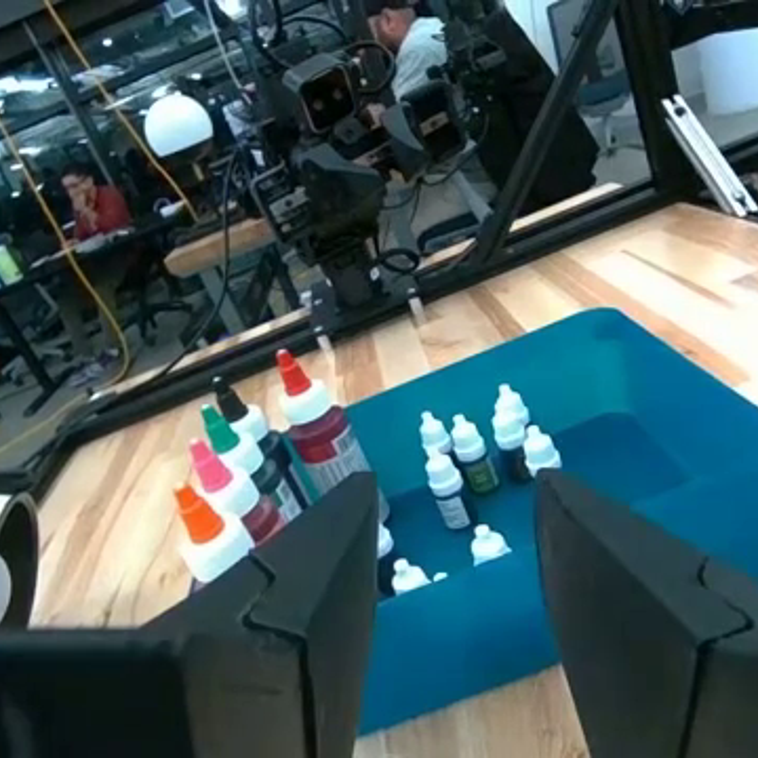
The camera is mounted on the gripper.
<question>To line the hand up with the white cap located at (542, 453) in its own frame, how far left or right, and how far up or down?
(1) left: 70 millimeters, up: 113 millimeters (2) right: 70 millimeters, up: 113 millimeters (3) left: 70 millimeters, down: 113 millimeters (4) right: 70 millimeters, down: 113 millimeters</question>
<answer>4</answer>
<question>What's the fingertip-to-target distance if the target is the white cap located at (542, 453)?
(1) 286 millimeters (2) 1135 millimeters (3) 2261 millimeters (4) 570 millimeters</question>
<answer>1</answer>
